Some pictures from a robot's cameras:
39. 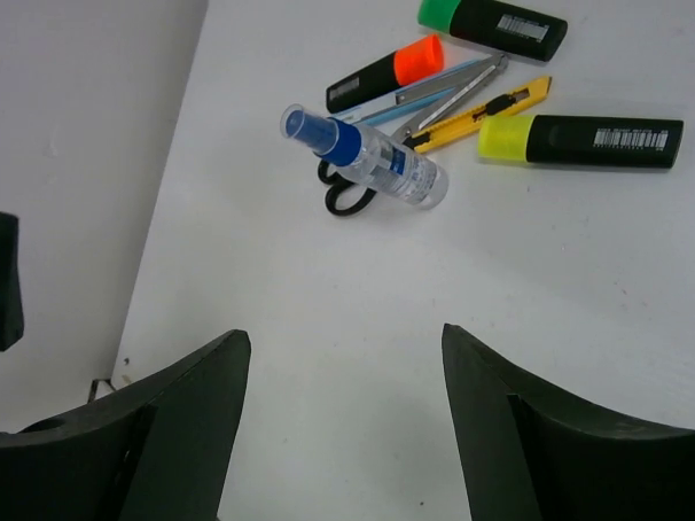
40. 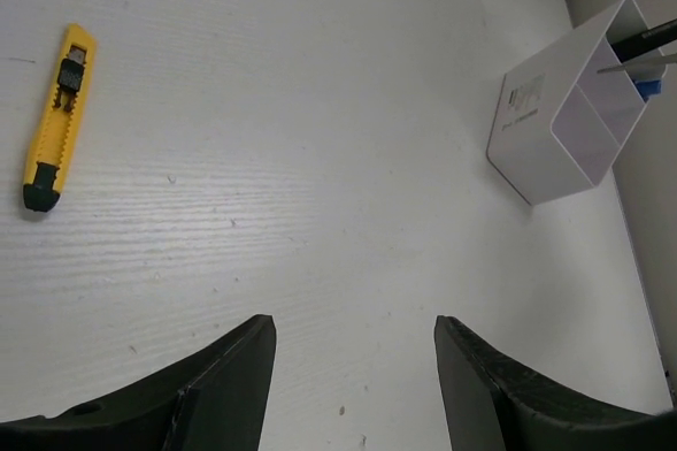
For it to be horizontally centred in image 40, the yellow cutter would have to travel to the right.
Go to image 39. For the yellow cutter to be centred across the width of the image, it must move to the left.
